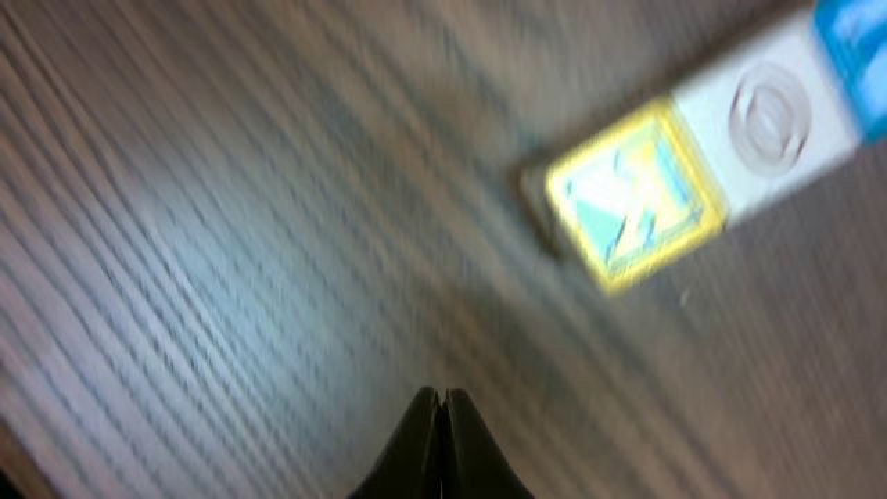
<question>Can you tell if your hand is to the right of the yellow block at column 632, row 191?
1) Yes
2) No</question>
<answer>2)</answer>
<question>Quick check: is the blue block at column 861, row 25 on the right side of the gripper?
1) No
2) Yes</question>
<answer>2)</answer>
<question>On screen, must the yellow block at column 632, row 191 move down or up to reach the blue block at column 861, row 25?
1) down
2) up</question>
<answer>2)</answer>
<question>Moving forward 4.1 centimeters, would the gripper's fingertips go farther than the yellow block at column 632, row 191?
1) Yes
2) No</question>
<answer>1)</answer>
